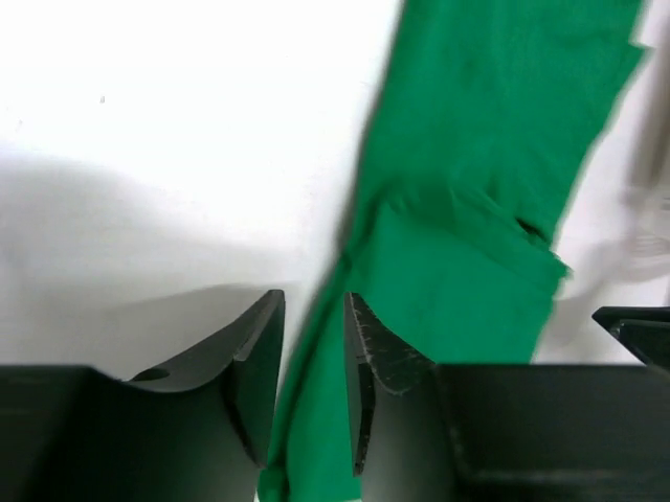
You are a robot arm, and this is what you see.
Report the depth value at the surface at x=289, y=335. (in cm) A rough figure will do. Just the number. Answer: 20
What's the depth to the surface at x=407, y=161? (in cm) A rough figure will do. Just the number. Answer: 21
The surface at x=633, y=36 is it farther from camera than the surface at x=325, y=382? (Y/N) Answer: Y
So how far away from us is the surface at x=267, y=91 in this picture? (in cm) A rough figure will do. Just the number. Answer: 16
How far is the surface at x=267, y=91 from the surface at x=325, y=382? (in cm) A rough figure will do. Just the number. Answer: 14
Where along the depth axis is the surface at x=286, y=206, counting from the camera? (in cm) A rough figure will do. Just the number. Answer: 18
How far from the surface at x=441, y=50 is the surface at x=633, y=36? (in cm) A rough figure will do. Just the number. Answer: 23
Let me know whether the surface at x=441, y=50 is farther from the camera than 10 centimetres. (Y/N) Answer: Y
